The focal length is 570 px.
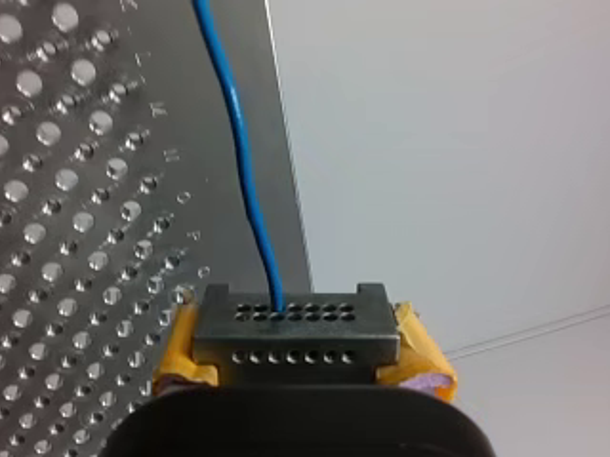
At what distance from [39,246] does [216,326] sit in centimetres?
15.4

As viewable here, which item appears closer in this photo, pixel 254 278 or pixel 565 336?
pixel 254 278

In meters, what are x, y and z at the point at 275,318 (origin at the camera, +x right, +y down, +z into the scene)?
(-0.006, 0.019, 0.120)

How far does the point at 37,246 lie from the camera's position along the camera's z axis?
9.39 inches

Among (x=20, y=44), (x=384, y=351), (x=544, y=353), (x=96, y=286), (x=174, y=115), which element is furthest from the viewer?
(x=544, y=353)

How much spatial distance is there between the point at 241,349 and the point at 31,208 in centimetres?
15.6

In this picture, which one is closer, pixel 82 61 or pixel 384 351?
pixel 384 351

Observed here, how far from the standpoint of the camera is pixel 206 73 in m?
0.22

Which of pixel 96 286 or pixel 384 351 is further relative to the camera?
pixel 96 286

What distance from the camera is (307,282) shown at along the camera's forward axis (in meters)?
0.28

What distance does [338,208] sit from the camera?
0.50 meters

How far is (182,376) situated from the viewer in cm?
11.0

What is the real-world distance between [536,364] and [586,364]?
2.06 inches

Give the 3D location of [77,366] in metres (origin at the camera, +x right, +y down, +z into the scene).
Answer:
(-0.109, 0.066, 0.271)

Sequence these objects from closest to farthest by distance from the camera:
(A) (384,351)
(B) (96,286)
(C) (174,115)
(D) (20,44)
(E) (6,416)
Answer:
(A) (384,351)
(D) (20,44)
(C) (174,115)
(B) (96,286)
(E) (6,416)

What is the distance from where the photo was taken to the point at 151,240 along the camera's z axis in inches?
9.86

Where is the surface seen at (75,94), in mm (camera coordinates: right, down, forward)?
(-86, -50, 215)

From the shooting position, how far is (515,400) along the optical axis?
2.104 ft

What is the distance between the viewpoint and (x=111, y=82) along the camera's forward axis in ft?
0.71

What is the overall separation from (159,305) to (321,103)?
0.24 meters

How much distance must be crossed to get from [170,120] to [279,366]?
0.466 ft

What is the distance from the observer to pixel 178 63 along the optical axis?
21.9 centimetres

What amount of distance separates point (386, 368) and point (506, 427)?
0.58 metres
